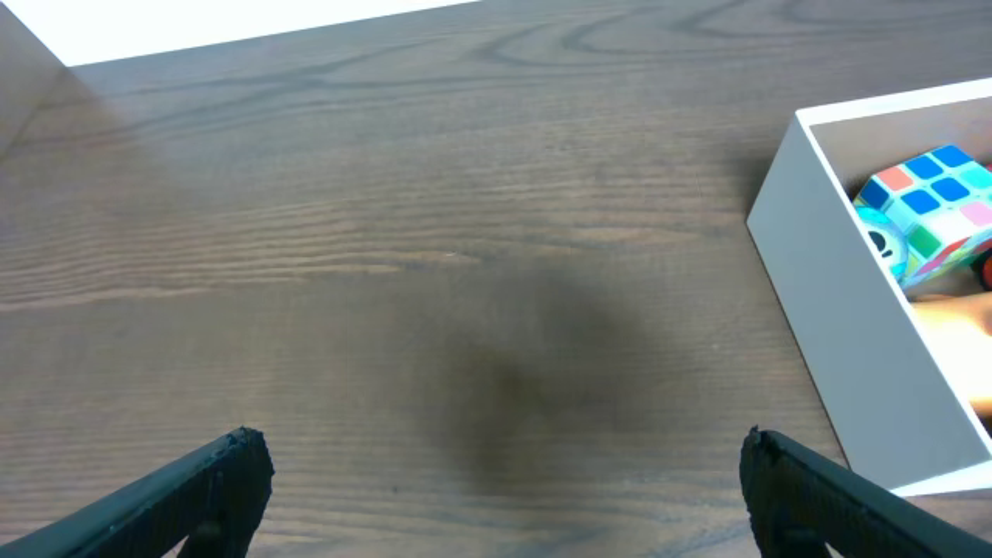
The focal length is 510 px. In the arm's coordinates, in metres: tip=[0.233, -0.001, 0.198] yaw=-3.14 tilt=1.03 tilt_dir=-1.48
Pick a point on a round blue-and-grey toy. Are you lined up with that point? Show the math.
Round blue-and-grey toy: pixel (887, 237)
Where the gripper would land if lowered straight down: (546, 549)
Gap right in the image ≈ 0.194 m
Gap up in the image ≈ 0.145 m
Image right, in the arm's axes = (cos(yaw), sin(yaw)) = (cos(-3.14), sin(-3.14)) = (-1.000, -0.002)
Image up, in the arm's axes = (-sin(yaw), cos(yaw)) = (0.002, -1.000)
Move = gap right × image right + gap up × image up = 0.194 × (-1.000, -0.002) + 0.145 × (0.002, -1.000) = (-0.194, -0.145) m
Target = tip + move = (0.233, -0.001) + (-0.194, -0.145) = (0.039, -0.146) m
Length of the move = √((-0.194)² + (-0.145)²) = 0.242 m
Lined up (within 0.02 m)? 0.242 ≥ 0.02, so no
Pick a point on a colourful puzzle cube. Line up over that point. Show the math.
Colourful puzzle cube: pixel (932, 192)
Where the gripper would land if lowered straight down: (546, 549)
Gap right in the image ≈ 0.227 m
Gap up in the image ≈ 0.173 m
Image right, in the arm's axes = (cos(yaw), sin(yaw)) = (cos(-3.14), sin(-3.14)) = (-1.000, -0.002)
Image up, in the arm's axes = (-sin(yaw), cos(yaw)) = (0.002, -1.000)
Move = gap right × image right + gap up × image up = 0.227 × (-1.000, -0.002) + 0.173 × (0.002, -1.000) = (-0.227, -0.173) m
Target = tip + move = (0.233, -0.001) + (-0.227, -0.173) = (0.006, -0.174) m
Length of the move = √((-0.227)² + (-0.173)²) = 0.285 m
Lined up before moving (within 0.02 m)? 0.285 ≥ 0.02, so no
